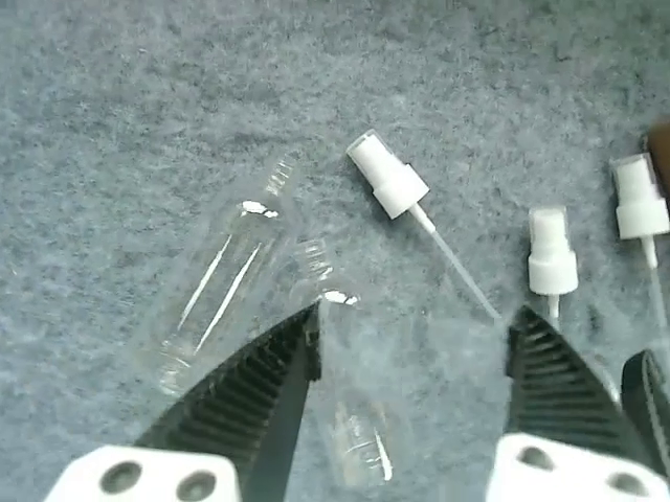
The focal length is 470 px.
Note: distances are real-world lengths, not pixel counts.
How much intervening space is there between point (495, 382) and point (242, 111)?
0.612ft

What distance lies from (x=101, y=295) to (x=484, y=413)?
0.645ft

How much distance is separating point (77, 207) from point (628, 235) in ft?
0.880

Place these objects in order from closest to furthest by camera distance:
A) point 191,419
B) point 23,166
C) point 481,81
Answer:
point 191,419 < point 23,166 < point 481,81

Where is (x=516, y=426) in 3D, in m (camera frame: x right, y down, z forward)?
(0.032, 0.031, 0.083)

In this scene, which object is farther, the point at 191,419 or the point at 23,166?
the point at 23,166

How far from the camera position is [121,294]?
0.706 feet

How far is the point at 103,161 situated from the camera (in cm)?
21.3

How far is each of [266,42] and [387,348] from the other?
0.524 feet

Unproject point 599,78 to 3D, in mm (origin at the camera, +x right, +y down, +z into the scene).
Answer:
(141, -91, 252)

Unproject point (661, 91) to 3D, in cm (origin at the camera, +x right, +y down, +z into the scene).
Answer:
(17.8, -8.6, 25.8)

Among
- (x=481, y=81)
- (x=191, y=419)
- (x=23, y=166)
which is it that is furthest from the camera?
(x=481, y=81)

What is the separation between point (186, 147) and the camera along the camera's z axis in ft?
0.719

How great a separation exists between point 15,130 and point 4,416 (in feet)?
0.415

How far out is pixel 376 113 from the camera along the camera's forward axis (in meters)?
0.234

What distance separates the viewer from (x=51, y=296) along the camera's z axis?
0.691ft

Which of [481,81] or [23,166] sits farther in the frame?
[481,81]

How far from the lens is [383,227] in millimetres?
235

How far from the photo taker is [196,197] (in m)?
0.220

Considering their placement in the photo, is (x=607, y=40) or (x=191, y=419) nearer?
(x=191, y=419)

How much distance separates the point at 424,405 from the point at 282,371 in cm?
15.6

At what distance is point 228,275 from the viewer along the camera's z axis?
0.223 metres

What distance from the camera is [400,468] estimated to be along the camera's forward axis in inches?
9.44
